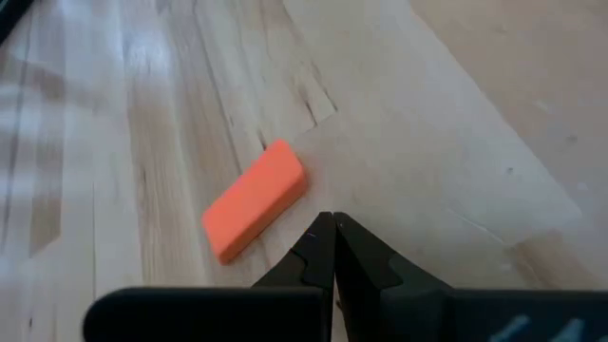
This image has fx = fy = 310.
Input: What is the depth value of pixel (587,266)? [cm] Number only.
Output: 7.0
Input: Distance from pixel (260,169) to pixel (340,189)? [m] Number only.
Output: 0.032
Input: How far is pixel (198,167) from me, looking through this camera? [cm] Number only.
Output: 13.7
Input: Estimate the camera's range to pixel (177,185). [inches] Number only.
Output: 5.6
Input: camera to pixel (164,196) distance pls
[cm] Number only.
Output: 14.4
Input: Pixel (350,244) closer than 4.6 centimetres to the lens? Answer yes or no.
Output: No.
